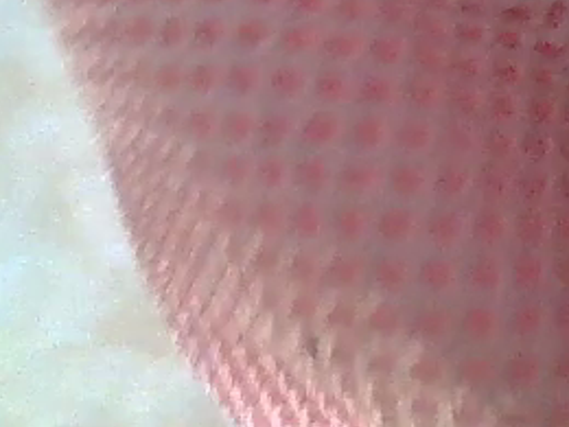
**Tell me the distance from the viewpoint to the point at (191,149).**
About 7.9 centimetres.

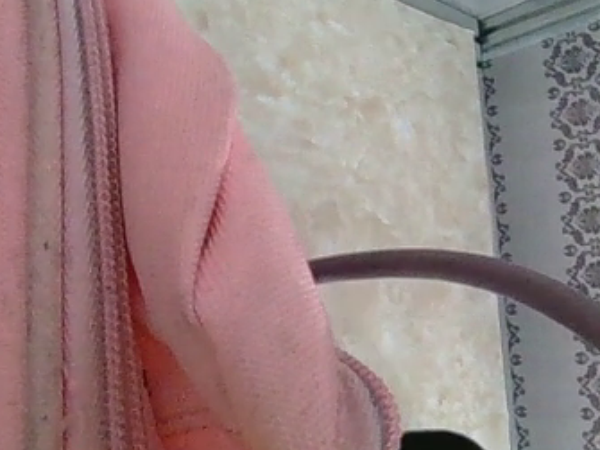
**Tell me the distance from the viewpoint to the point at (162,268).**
About 10.1 centimetres.

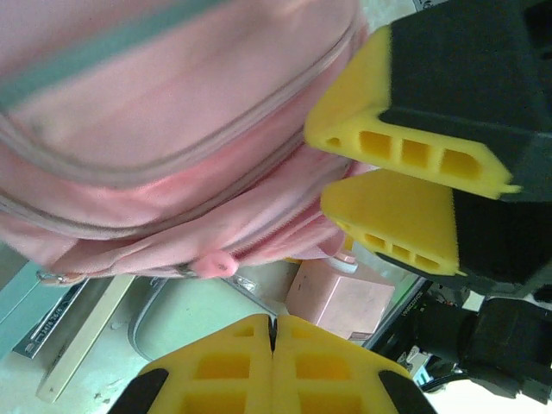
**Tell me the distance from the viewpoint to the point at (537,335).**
About 30.9 centimetres.

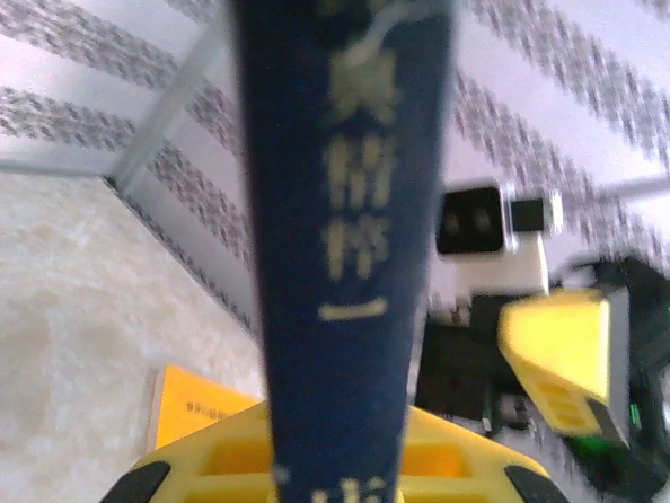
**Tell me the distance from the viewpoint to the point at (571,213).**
About 64.0 centimetres.

